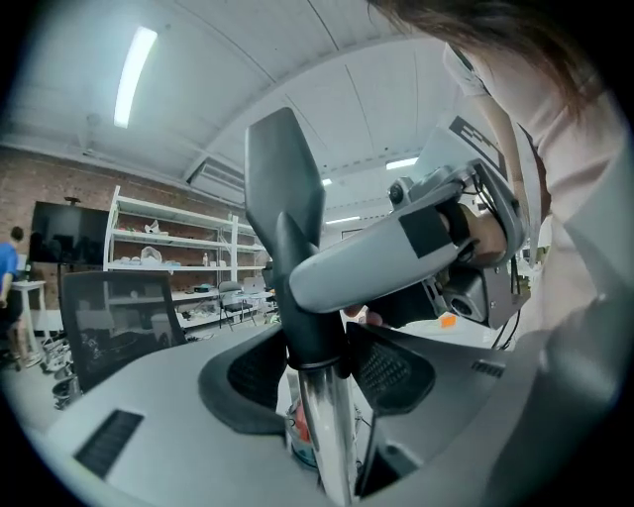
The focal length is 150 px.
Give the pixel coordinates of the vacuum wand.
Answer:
(326, 436)

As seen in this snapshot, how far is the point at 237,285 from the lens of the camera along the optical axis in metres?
2.63

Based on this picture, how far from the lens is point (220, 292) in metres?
2.27

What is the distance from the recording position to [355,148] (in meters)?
2.33

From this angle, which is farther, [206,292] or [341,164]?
[341,164]

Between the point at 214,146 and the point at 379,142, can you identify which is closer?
the point at 214,146

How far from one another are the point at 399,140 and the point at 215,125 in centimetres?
291.3

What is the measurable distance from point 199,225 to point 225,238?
66.4cm

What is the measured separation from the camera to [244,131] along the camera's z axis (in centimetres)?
178.9

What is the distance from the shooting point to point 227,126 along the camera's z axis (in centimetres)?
151.9

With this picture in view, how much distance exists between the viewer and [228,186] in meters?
2.72

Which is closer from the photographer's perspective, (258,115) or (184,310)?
(258,115)

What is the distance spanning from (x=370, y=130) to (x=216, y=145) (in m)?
2.37

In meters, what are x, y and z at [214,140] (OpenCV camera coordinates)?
(-1.497, -1.635, 1.664)

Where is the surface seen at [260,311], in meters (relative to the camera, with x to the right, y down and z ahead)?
(-1.309, 1.410, 3.245)

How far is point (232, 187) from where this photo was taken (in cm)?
278.5

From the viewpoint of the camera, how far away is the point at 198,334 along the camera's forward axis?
182.9 centimetres

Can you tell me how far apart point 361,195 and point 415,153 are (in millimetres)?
2051
